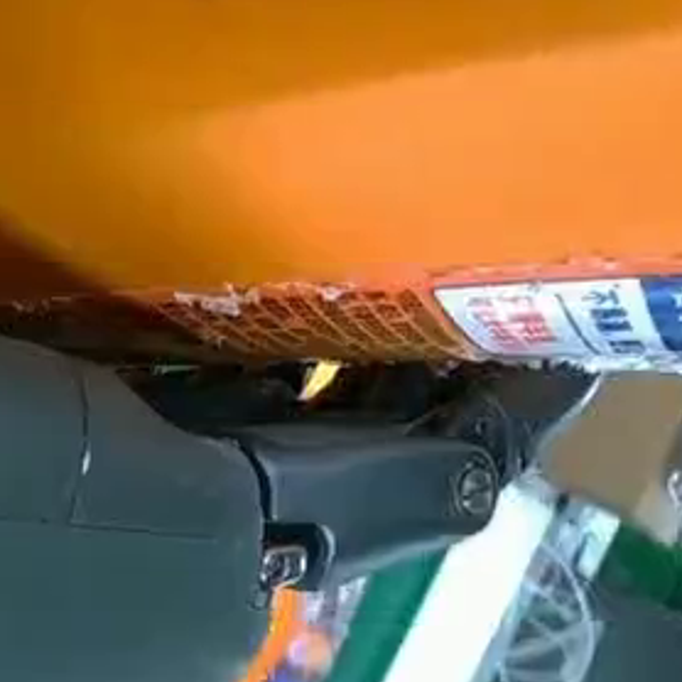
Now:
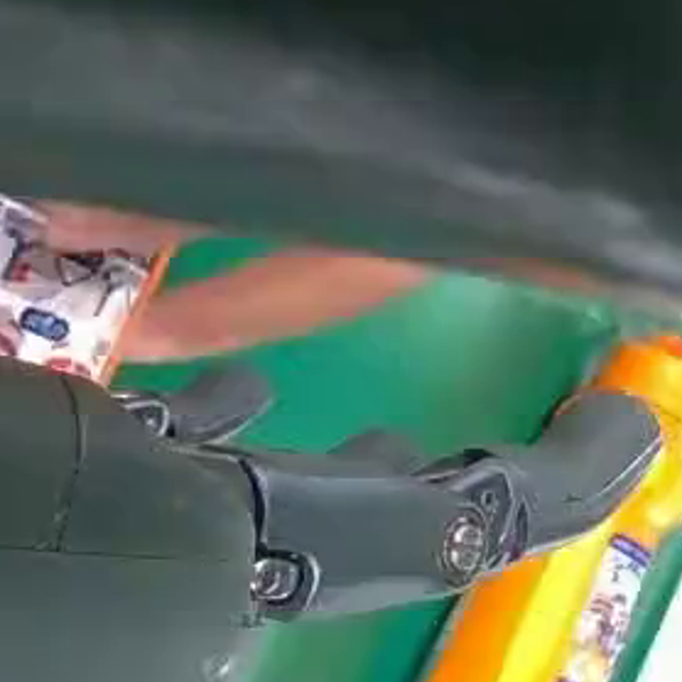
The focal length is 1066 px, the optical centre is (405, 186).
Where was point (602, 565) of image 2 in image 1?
hidden
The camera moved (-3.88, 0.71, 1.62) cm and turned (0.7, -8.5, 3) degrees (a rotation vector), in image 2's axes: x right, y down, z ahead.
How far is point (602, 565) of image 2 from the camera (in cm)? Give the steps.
Same point in image 1: hidden, so can't triangulate
Estimated depth ~ 45.1 cm
